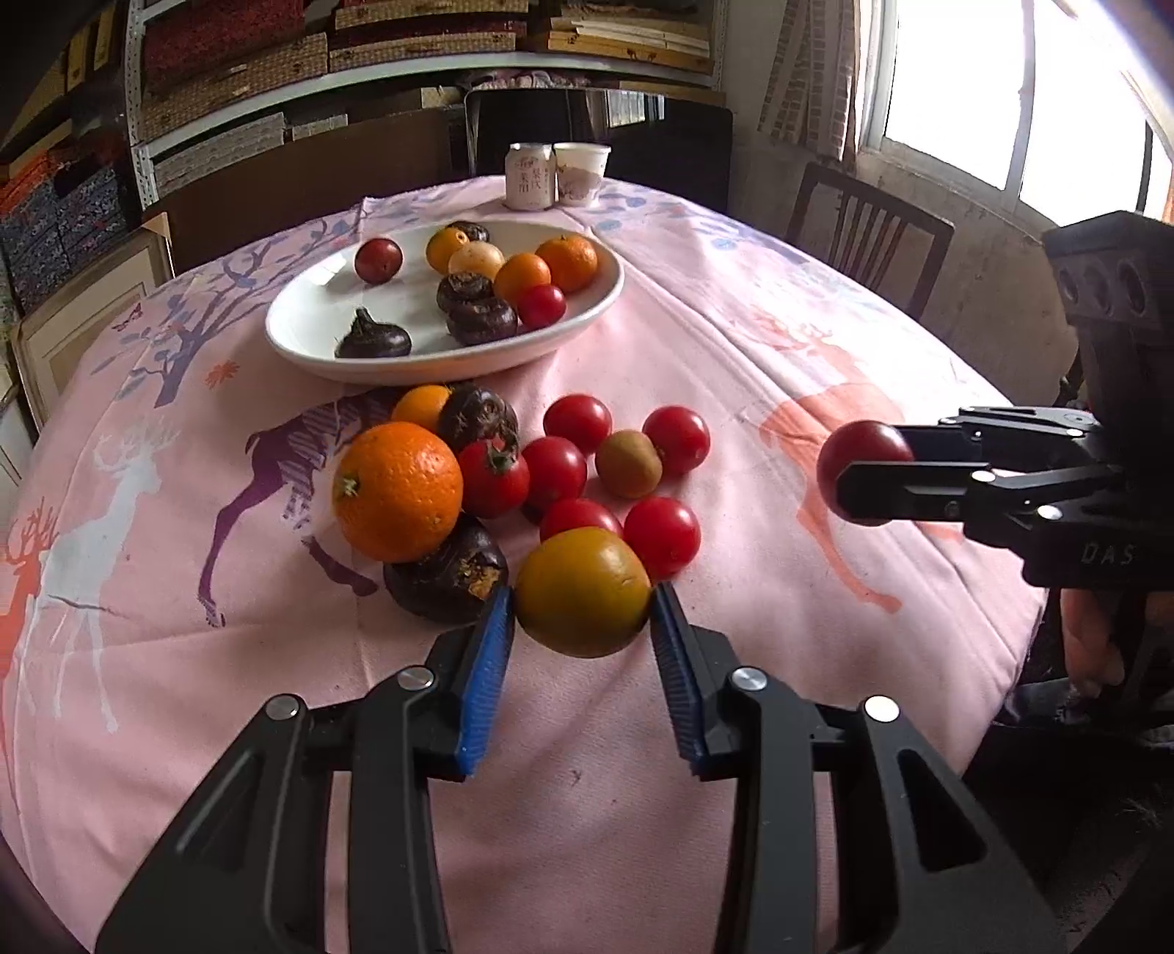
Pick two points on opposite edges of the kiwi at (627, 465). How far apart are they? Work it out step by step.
Real size ≈ 2.6 cm
Edge pixels: (599, 478), (657, 452)
Size in the image = √((657 − 599)² + (478 − 452)²) = 64 px
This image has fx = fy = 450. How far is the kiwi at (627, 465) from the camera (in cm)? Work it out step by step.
Distance = focal length × real size ÷ size in the image = 450 × 2.6 ÷ 64 = 18.3 cm
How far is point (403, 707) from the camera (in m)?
0.067
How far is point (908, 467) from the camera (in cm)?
11.1
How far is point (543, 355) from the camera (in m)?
0.264
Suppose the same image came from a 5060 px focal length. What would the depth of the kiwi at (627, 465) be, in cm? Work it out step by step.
Distance = focal length × real size ÷ size in the image = 5060 × 2.6 ÷ 64 = 205.6 cm
